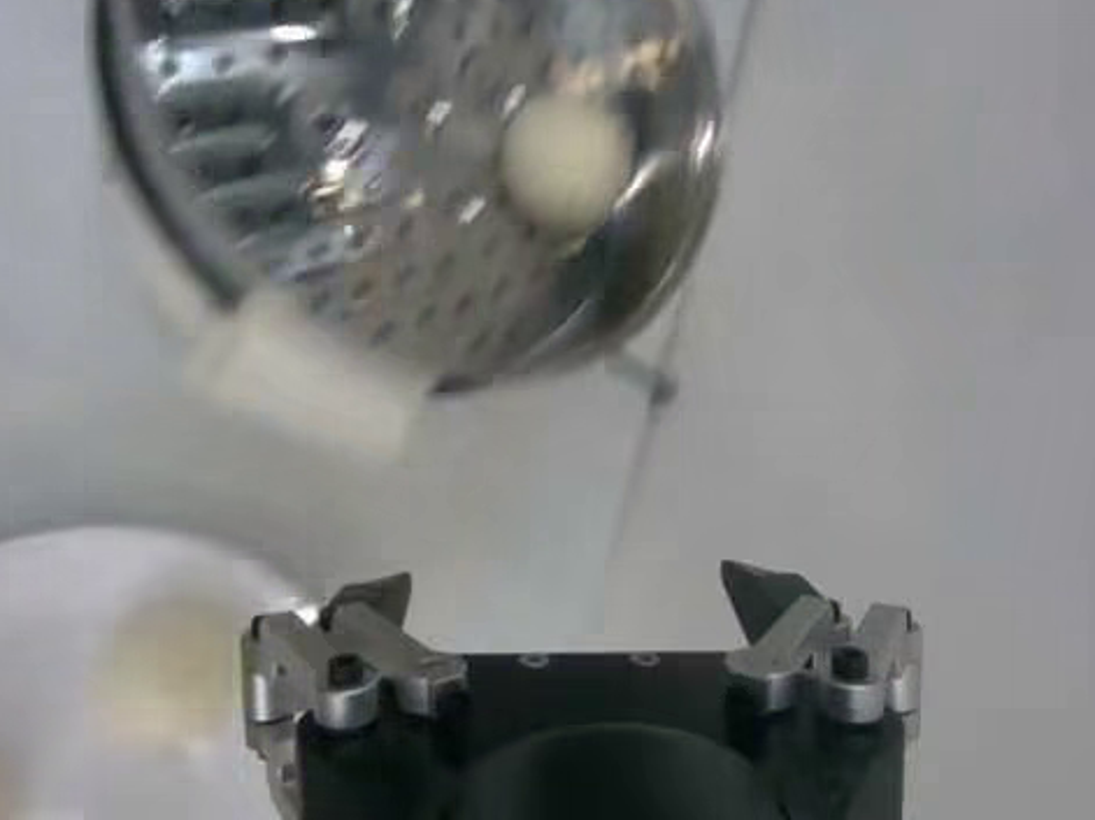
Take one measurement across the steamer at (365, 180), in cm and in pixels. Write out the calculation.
Actual size ≈ 28.3 cm
Opposite edges: (129, 180), (719, 180)
Size in pixels = 719 − 129 = 590 px
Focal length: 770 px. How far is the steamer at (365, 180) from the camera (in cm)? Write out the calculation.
Depth = focal length × actual size ÷ size in pixels = 770 × 28.3 ÷ 590 = 36.9 cm
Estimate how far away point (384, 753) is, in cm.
13.8
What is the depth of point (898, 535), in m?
0.455
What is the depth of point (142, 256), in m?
0.458
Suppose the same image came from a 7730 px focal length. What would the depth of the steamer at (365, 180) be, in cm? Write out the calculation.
Depth = focal length × actual size ÷ size in pixels = 7730 × 28.3 ÷ 590 = 370.8 cm
